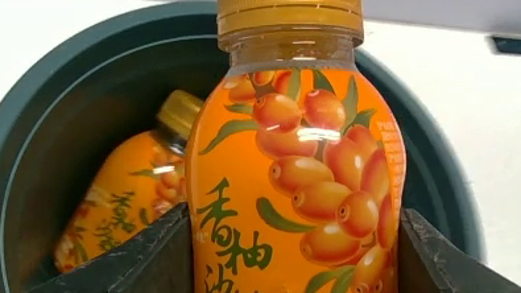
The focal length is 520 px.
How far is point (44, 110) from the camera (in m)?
0.22
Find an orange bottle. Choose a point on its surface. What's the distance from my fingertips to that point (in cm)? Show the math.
Where the fingertips would meet: pixel (298, 219), depth ≈ 14.9 cm
Orange bottle: pixel (296, 169), depth ≈ 11.3 cm
Forward = object depth − fingertip depth = 11.3 − 14.9 = -3.6 cm
Right of the fingertips ≈ 0.1 cm
Down from the fingertips ≈ -1.5 cm
Total distance = √(forward² + right² + down²) = √((-3.6)² + 0.1² + (-1.5)²) = 3.9 cm
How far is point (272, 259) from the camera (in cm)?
11.3
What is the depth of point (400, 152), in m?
0.13
